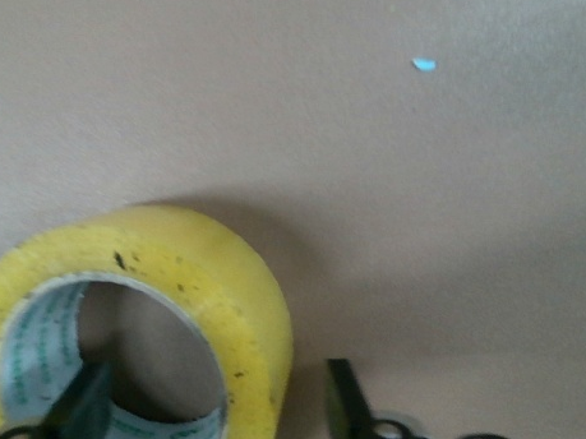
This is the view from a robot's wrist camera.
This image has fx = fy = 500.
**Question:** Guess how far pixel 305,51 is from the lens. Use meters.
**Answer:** around 0.178 m

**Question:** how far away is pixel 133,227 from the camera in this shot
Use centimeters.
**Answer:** around 14.3 cm

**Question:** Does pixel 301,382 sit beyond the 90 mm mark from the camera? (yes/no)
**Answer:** yes

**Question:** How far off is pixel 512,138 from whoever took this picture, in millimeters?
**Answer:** around 175 mm

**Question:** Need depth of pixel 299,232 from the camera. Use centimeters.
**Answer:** around 18.8 cm

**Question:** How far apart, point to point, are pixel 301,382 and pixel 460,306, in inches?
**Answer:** around 2.6 in

